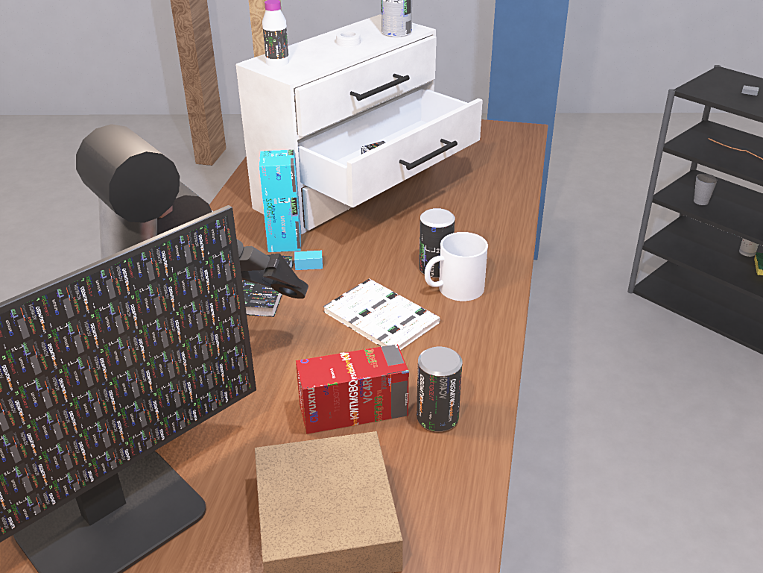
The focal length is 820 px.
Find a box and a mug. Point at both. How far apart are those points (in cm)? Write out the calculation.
Box: pixel (280, 200), depth: about 161.3 cm
Mug: pixel (459, 269), depth: about 150.1 cm
Difference across the image: about 36.8 cm
Depth difference = 161.3 - 150.1 = 11.2 cm
Distance = sqrt(difference across the image^2 + depth difference^2) = sqrt(36.8^2 + 11.2^2) = 38.5 cm
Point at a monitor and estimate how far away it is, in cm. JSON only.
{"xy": [117, 395], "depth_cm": 104.0}
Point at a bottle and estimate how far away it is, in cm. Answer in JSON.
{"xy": [275, 34], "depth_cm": 158.8}
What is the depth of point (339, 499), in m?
1.081
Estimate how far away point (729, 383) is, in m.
2.691
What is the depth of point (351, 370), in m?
1.242
